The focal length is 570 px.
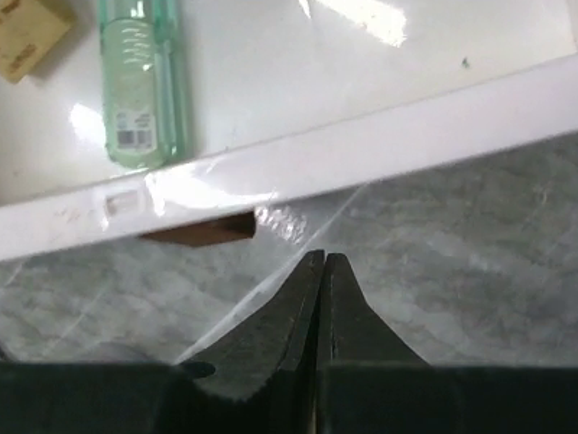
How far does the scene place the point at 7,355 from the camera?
27.0 centimetres

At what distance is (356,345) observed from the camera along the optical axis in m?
0.086

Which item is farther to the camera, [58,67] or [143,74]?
[58,67]

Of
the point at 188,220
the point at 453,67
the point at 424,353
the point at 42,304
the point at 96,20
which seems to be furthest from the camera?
the point at 42,304

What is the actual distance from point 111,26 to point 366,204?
0.356 ft

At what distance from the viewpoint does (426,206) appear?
0.625 feet

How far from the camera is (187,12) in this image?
0.207 metres

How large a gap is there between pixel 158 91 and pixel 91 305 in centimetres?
9.7

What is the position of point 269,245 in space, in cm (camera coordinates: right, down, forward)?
(-0.7, 1.0, 21.4)

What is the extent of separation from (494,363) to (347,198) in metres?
0.077

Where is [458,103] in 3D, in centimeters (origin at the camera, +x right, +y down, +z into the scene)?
(3.3, -2.2, 10.8)

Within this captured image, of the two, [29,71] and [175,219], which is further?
[29,71]

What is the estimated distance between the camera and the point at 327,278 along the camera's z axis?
12.2cm

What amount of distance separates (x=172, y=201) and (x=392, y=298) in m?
0.097

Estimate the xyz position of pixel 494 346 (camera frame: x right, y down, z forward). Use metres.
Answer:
(0.071, 0.045, 0.192)

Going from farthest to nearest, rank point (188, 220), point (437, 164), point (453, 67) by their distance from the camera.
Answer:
1. point (453, 67)
2. point (188, 220)
3. point (437, 164)

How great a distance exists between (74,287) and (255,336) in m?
0.179

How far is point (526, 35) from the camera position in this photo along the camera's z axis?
0.168 metres

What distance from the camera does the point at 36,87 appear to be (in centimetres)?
23.5

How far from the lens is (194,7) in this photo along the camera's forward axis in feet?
0.674

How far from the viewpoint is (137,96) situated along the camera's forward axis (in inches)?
8.29

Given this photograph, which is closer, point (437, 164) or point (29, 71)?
point (437, 164)

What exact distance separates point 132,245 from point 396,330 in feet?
0.361
